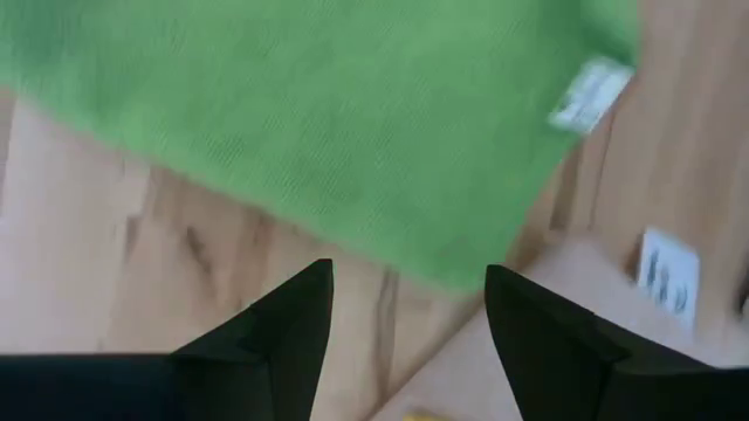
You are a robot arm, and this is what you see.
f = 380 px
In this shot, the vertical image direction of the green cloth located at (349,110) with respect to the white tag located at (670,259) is up.
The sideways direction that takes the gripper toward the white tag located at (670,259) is right.
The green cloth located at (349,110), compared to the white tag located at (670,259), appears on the left side in the image.
